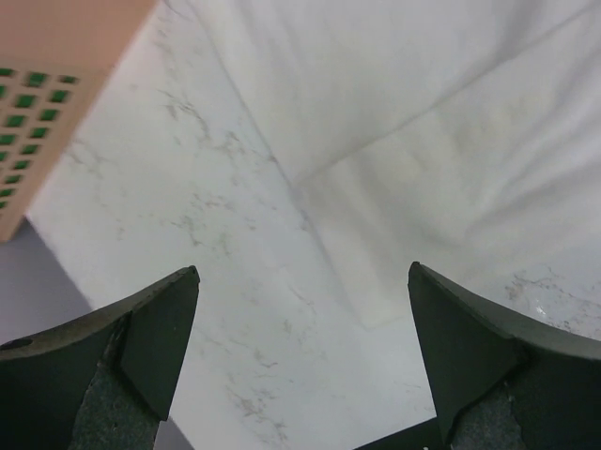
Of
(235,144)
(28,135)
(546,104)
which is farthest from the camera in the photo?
(28,135)

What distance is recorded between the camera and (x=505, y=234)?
7.66 inches

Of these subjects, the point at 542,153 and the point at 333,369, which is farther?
the point at 333,369

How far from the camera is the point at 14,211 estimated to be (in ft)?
1.17

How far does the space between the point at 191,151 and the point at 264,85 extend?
2.96 inches

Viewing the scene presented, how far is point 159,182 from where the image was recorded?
0.934ft

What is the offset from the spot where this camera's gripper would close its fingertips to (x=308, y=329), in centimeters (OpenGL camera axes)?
(0.4, -5.5, -11.2)

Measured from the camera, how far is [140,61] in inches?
10.39

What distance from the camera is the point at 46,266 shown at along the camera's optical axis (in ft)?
1.25

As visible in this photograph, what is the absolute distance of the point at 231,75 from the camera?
237 millimetres

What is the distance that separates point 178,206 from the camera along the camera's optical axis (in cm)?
28.3

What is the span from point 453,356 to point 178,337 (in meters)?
0.09

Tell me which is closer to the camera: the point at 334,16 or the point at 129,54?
the point at 334,16

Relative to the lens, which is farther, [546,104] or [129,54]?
[129,54]

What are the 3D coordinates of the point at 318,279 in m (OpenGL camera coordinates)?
(0.009, -0.036, -0.248)

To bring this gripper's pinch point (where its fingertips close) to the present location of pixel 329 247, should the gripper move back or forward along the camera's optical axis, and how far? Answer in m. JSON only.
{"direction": "forward", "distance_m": 0.090}

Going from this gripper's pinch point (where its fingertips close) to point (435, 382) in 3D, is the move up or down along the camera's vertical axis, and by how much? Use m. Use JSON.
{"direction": "down", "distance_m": 0.032}

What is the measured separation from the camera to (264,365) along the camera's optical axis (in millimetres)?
287

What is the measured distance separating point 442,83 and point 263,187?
125 mm

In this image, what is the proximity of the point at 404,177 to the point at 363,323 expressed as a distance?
0.327 feet

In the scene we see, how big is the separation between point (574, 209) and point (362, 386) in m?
0.17

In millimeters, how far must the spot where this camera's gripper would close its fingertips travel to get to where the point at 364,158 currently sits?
95

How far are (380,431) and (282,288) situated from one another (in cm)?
12.3

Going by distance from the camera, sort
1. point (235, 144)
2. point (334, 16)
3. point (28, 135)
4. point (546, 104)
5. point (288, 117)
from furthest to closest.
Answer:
point (28, 135) > point (235, 144) > point (288, 117) > point (334, 16) > point (546, 104)

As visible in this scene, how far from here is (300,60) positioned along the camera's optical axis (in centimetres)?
21.6

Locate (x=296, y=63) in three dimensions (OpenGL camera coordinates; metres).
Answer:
(-0.006, 0.097, -0.217)

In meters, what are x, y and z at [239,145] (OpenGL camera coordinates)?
(-0.044, 0.054, -0.247)
